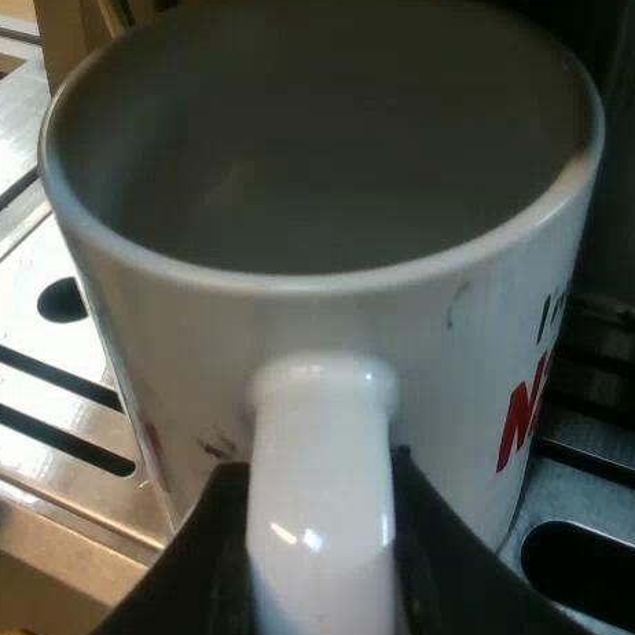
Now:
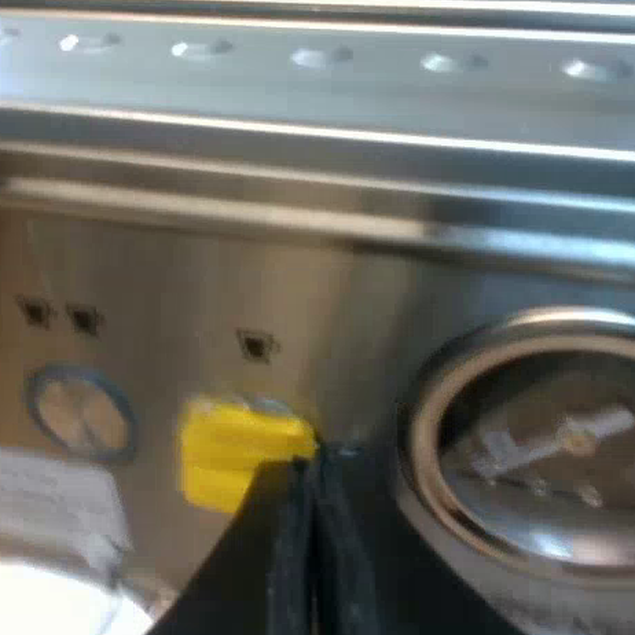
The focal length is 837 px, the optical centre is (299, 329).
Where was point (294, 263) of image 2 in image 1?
out of view
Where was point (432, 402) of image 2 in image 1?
out of view
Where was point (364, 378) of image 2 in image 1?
out of view
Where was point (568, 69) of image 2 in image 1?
out of view
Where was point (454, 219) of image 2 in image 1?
out of view
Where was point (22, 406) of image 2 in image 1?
out of view
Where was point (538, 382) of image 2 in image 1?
out of view
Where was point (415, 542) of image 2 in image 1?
on the gripper
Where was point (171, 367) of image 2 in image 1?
out of view
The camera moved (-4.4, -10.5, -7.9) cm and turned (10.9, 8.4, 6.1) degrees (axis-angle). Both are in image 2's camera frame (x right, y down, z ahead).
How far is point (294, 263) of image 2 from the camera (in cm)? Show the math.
In image 1: out of view, so can't triangulate
Depth ~ 10.4 cm
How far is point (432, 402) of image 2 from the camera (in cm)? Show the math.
In image 1: out of view, so can't triangulate
Depth ~ 10.8 cm
